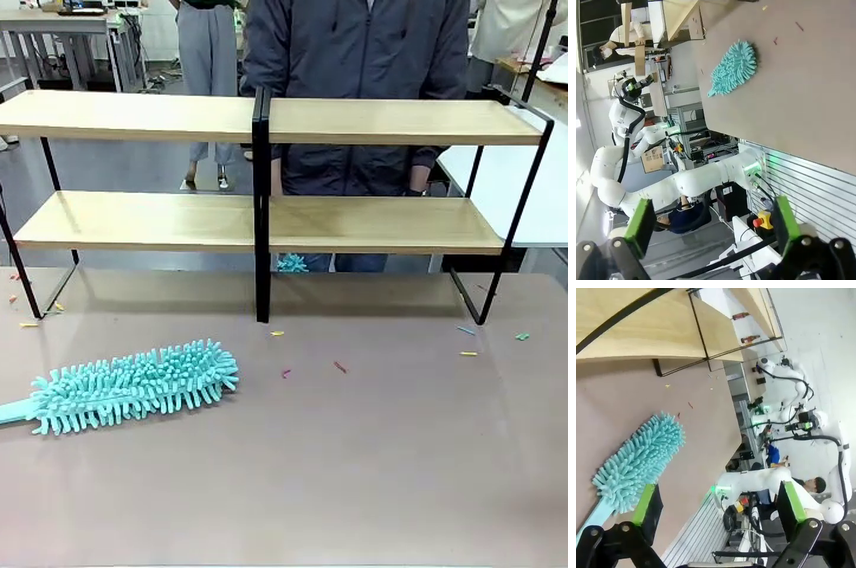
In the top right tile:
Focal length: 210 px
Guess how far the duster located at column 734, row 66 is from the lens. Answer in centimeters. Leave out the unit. 62.4
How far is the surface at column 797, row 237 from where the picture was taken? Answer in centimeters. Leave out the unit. 9.1
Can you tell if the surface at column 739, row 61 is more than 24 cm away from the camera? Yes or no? yes
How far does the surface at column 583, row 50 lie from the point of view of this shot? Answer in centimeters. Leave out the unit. 435.8
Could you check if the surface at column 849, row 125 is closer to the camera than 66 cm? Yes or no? yes
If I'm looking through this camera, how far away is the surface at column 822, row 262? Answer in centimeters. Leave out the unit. 7.6
